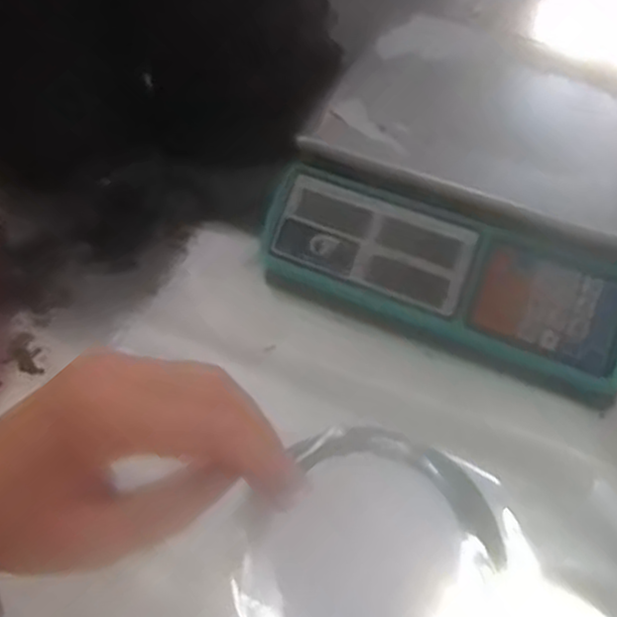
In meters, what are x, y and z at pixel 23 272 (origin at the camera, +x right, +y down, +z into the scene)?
(-0.266, -0.036, 0.768)

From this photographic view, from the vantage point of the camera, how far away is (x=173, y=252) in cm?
77.6

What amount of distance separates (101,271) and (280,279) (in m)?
0.177

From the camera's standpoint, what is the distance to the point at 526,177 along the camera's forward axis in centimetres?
67.5

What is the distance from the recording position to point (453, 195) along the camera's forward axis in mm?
683

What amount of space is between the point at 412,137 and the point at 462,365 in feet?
0.667

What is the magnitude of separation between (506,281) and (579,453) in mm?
138

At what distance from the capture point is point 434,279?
679 mm

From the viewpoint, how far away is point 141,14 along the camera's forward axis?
0.748 meters

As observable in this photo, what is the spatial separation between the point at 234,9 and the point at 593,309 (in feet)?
1.411

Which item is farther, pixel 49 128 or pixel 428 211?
pixel 49 128

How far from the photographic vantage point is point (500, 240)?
0.662m

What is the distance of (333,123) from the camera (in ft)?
2.320

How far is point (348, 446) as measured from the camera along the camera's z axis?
599mm

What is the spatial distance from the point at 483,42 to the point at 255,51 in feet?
0.753

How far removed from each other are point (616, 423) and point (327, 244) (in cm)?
27.1

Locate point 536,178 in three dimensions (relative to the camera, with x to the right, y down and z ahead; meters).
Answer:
(0.195, -0.111, 0.674)

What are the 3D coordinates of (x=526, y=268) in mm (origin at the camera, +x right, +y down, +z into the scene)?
(176, -34, 651)

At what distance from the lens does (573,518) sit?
2.011 feet
